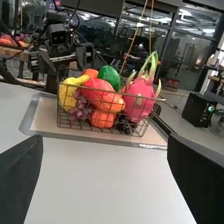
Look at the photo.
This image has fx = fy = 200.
gripper pushed 30 centimetres where it points... still short of the basket at (104,106)?
yes
does the gripper's pointing line pass within 5 centimetres of the basket at (104,106)
no
